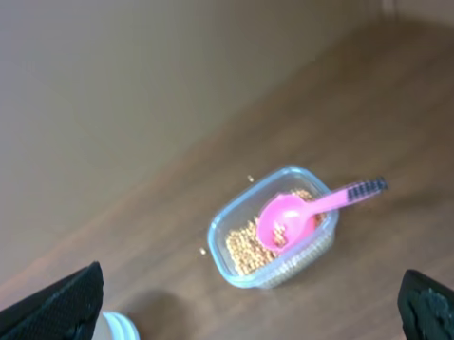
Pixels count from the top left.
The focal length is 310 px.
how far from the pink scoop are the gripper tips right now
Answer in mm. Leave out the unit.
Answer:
314
